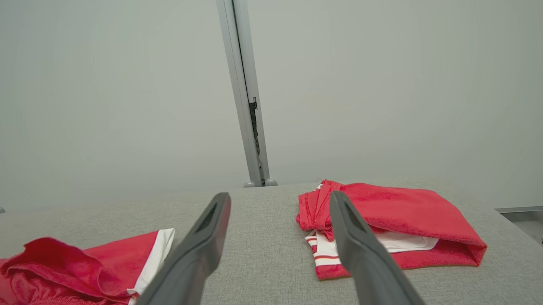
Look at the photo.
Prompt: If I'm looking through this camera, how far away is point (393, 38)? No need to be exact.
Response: 64 cm

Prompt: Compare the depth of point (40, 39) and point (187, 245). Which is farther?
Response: point (40, 39)

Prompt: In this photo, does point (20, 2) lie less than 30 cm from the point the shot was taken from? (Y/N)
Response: N

